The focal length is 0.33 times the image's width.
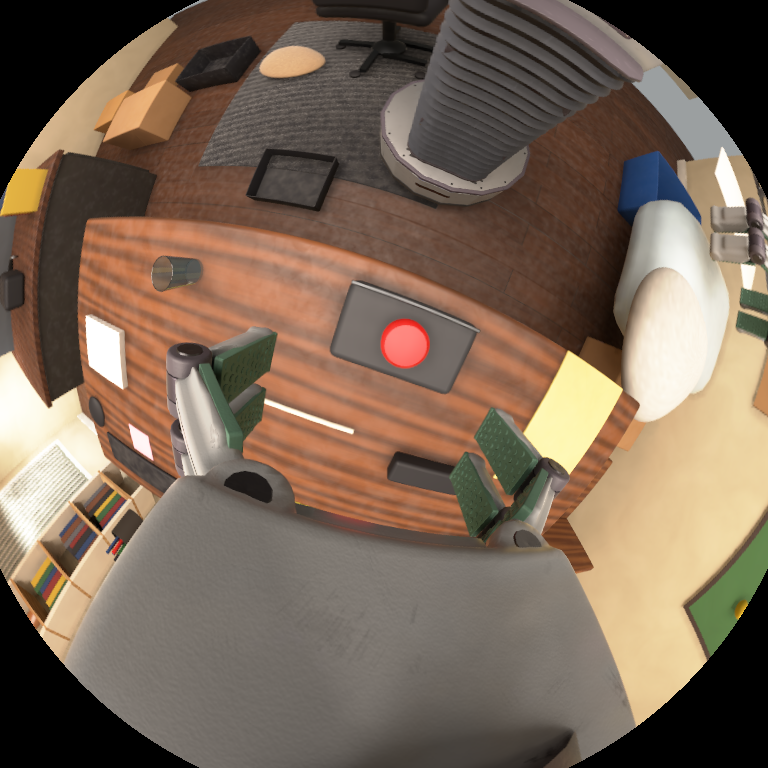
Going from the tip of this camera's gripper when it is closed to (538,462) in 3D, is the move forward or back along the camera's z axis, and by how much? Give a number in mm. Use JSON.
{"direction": "back", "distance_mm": 40}

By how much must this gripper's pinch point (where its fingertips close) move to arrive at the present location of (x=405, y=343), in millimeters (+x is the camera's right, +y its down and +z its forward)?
(33, -69, 204)

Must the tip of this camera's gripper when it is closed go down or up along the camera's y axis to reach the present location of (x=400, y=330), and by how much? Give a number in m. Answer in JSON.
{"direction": "up", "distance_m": 0.085}

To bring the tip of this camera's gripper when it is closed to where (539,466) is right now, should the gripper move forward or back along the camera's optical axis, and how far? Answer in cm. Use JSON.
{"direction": "back", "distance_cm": 4.3}

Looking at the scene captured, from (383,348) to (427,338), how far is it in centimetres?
6.0

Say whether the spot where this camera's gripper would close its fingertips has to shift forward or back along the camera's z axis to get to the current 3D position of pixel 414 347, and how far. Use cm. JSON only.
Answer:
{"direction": "forward", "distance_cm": 20.5}

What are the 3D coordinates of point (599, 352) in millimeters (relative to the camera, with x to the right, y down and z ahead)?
(1126, -165, 1004)

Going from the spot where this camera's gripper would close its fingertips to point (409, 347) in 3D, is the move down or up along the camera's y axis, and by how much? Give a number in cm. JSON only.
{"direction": "up", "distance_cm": 6.4}

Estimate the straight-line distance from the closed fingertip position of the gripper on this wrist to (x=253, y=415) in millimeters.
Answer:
60

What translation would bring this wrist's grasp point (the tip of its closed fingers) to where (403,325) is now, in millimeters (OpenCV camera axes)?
(30, -91, 196)

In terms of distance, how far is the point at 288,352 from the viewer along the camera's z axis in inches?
16.54

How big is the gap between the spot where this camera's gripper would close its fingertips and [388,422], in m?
0.346

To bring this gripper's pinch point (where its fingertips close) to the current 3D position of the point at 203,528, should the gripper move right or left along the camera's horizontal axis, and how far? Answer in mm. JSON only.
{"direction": "left", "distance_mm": 18}

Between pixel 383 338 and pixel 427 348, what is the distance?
6.0 cm

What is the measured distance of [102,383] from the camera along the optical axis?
451mm

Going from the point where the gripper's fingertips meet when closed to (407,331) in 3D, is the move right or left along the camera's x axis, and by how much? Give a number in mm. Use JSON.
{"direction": "right", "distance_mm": 36}

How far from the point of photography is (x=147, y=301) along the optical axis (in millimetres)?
372

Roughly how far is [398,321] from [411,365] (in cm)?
6.2

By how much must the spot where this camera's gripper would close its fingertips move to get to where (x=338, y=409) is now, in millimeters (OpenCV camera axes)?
(-78, 31, 333)

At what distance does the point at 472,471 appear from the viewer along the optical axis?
0.123m
